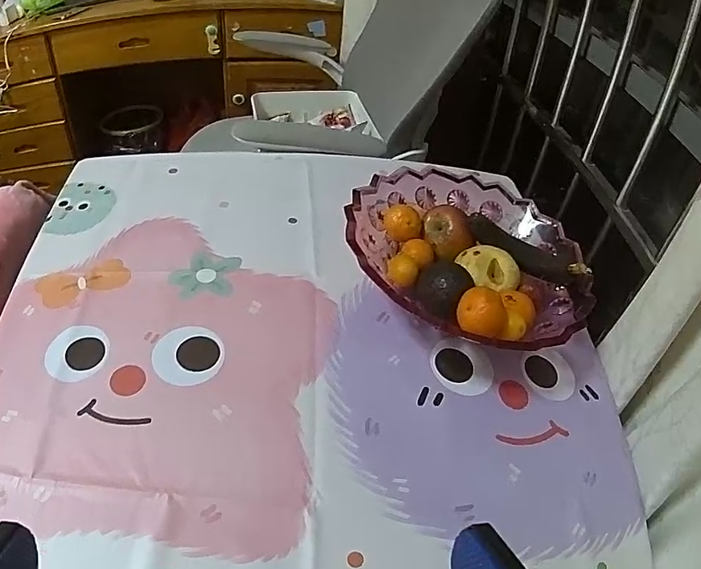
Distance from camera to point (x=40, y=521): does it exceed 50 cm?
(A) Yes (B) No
(B) No
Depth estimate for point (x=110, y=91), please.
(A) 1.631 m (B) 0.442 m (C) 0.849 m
(A) 1.631 m
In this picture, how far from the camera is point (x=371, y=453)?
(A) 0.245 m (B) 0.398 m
(B) 0.398 m
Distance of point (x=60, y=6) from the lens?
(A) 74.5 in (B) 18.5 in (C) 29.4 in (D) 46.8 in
(D) 46.8 in
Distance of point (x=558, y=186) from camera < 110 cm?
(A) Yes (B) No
(A) Yes
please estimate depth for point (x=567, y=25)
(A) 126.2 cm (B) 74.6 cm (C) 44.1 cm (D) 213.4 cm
(B) 74.6 cm
